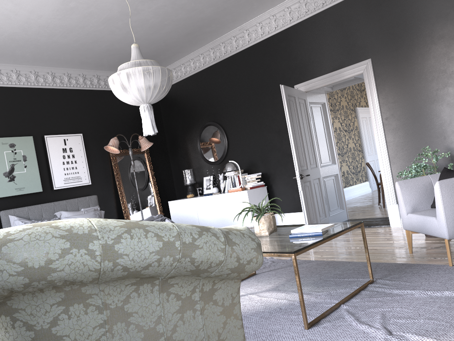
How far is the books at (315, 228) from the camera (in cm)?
339.8
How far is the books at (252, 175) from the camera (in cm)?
742.8
